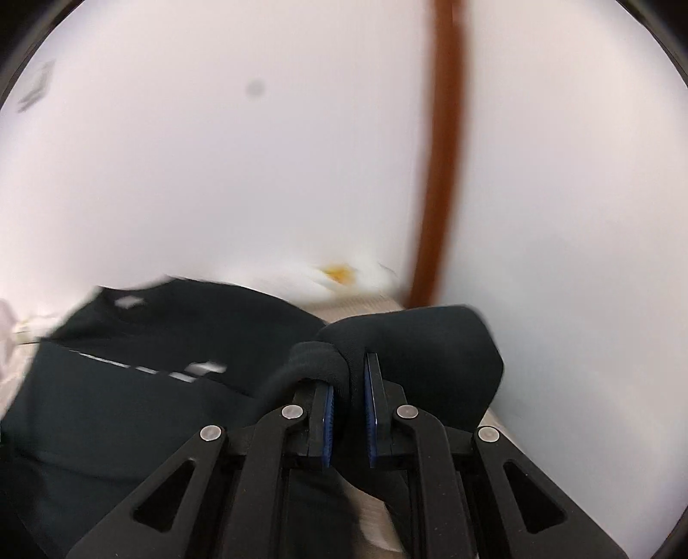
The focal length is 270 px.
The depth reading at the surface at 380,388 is 0.085 metres.
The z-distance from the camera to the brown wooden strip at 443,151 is 0.393 metres.
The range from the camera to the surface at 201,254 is 0.373 metres.
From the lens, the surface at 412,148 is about 0.405 metres away.
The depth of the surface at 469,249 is 0.420 metres.
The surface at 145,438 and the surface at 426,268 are 0.510 metres apart.
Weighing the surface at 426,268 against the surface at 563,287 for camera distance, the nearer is the surface at 563,287.
